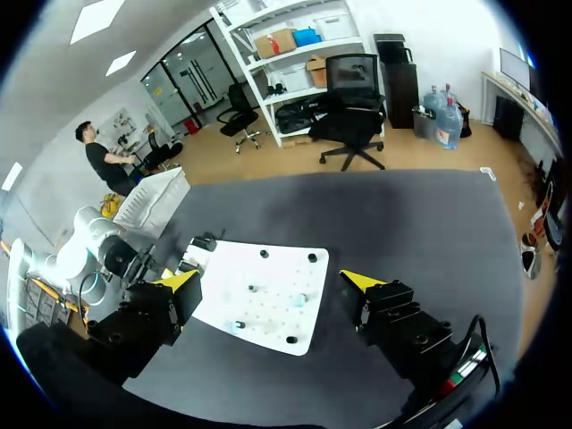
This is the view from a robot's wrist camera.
1. Estimate how far from the lens pixel (316, 156) is. Report lengths in feet. Round it. Return JSON.
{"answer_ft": 6}
2. Please tell me the depth of pixel (334, 167) as seen from the camera. Report lengths in feet. Round it. Return JSON.
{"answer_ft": 5}
3. Find the distance between pixel (314, 93) and the camera. Report lengths in feet. Round it. Return JSON.
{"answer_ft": 5}
4. In this photo, does pixel (214, 222) lie less than 0.6 ft from the point the shot was taken from? Return JSON.
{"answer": false}
5. If you measured from the camera, would pixel (405, 142) or pixel (273, 300) be closer? Return JSON.
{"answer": "pixel (273, 300)"}
6. What is the true 3D distance from pixel (314, 93) to pixel (214, 222)? Report lengths in feet. Round it. Return JSON.
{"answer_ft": 5}
